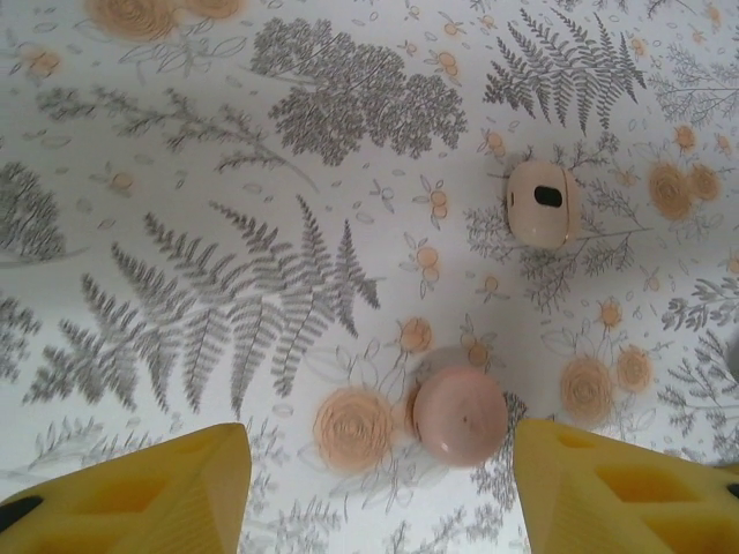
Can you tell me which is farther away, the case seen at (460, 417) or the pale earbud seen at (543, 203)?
The pale earbud
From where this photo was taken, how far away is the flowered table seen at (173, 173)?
Approx. 21.5 cm
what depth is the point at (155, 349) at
Approx. 19.8 cm
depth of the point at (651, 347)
Approx. 29.6 cm
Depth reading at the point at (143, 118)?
Approx. 21.6 cm
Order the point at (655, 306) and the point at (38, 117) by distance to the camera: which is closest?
The point at (38, 117)
